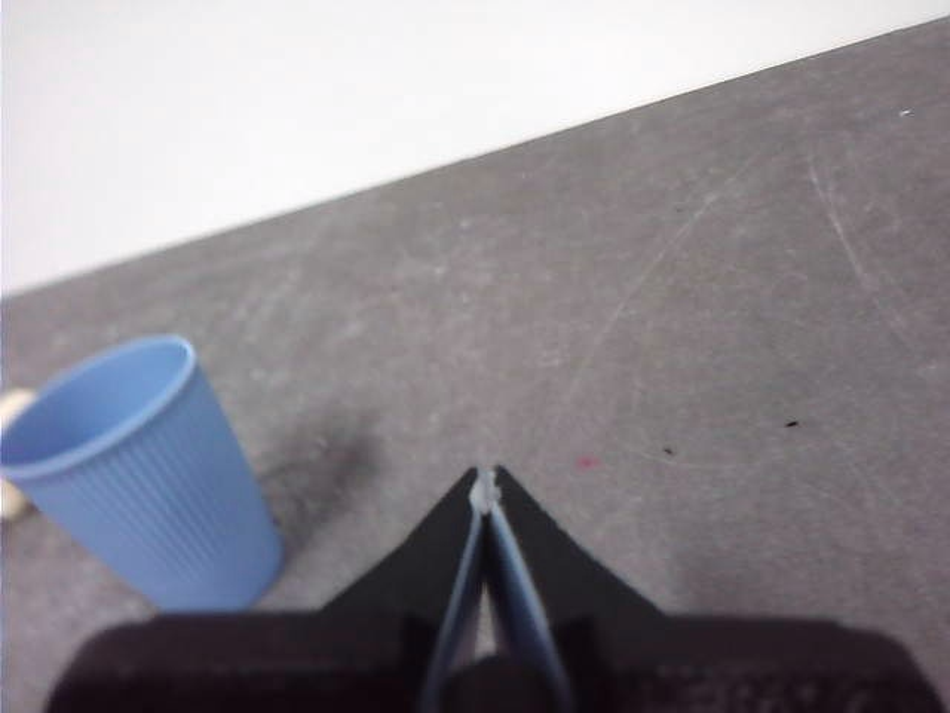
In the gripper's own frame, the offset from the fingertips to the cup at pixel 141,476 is 125 mm left, 57 mm down and 97 mm forward.
